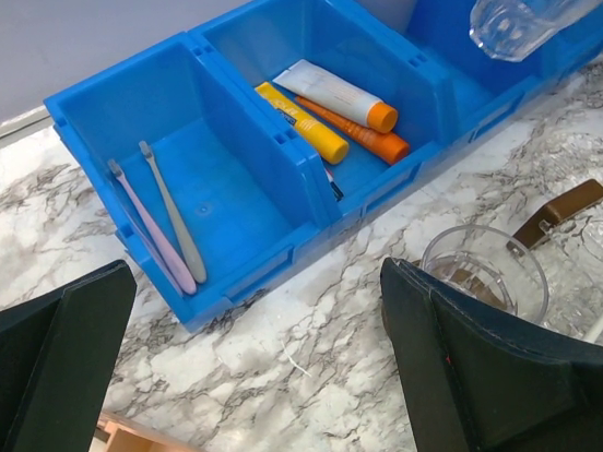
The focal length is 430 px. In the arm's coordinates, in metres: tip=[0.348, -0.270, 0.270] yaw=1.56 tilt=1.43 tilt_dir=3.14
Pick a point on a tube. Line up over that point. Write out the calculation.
Tube: at (306, 79)
Where the gripper would land: (277, 392)
Gap right in the image ≈ 0.037 m
Gap up in the image ≈ 0.339 m
Image right, in the arm's axes = (cos(yaw), sin(yaw)) = (cos(1.56), sin(1.56)) = (0.011, 1.000)
Image up, in the arm's axes = (-sin(yaw), cos(yaw)) = (-1.000, 0.011)
Move = gap right * image right + gap up * image up = 0.037 * (0.011, 1.000) + 0.339 * (-1.000, 0.011) = (-0.339, 0.041) m
Target = tip + move = (0.348, -0.270) + (-0.339, 0.041) = (0.009, -0.229) m
Length of the move = sqrt((-0.339)^2 + 0.041^2) = 0.341 m
Lined up to begin with (within 0.02 m)? 0.341 >= 0.02, so no
